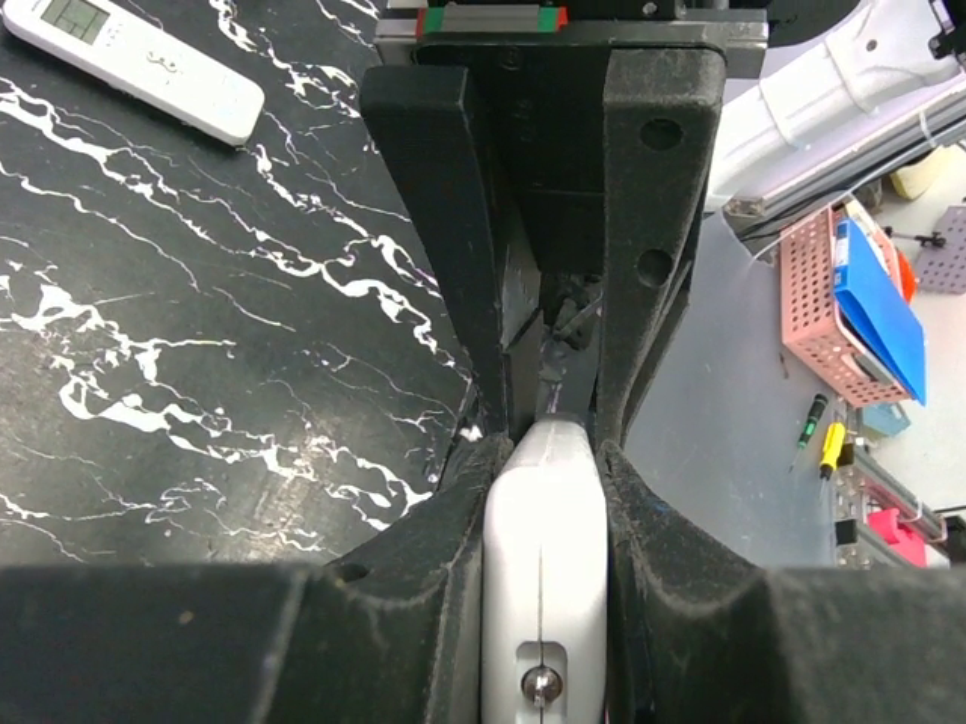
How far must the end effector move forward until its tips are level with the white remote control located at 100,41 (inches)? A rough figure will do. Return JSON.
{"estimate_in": 12}
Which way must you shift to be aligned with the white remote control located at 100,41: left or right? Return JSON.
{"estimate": "left"}
